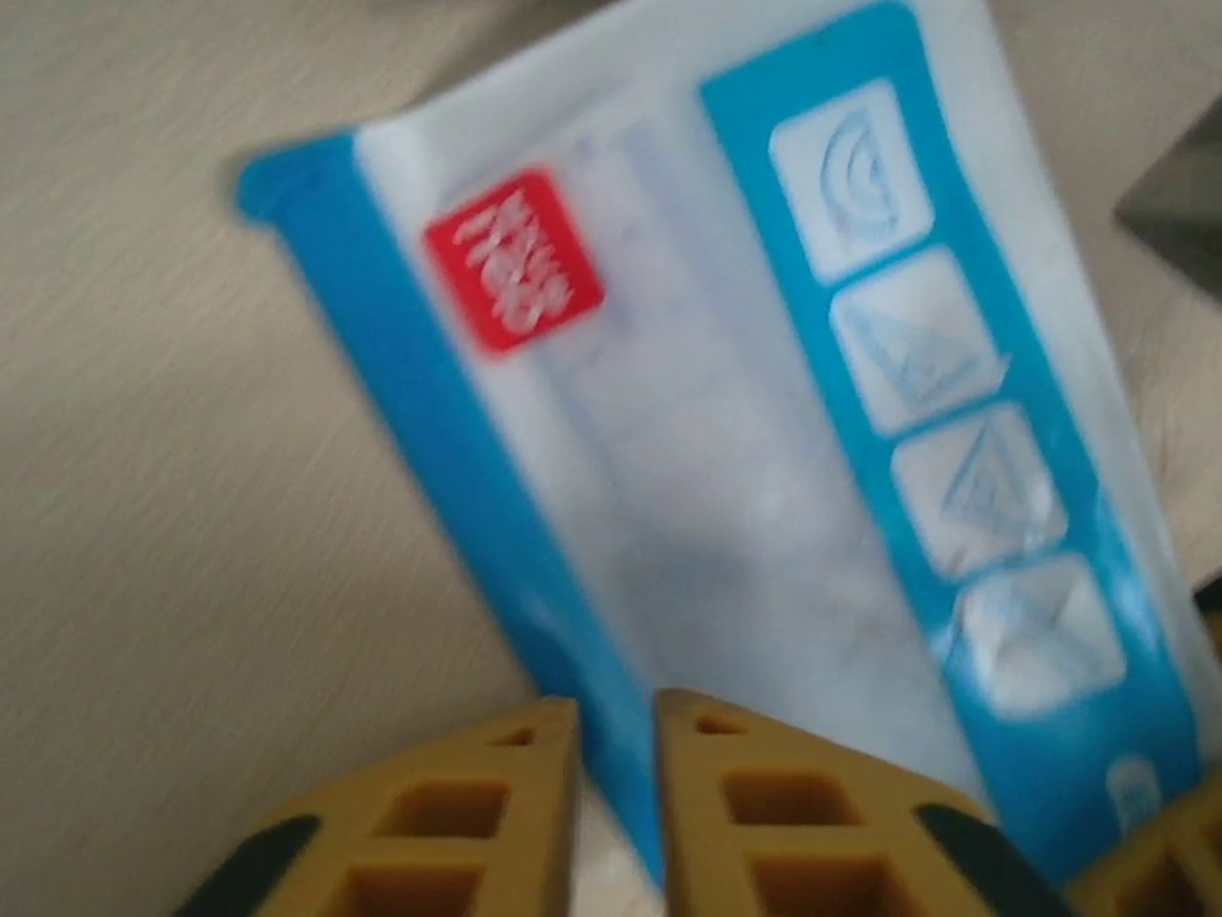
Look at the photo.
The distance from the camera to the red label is 9 centimetres.
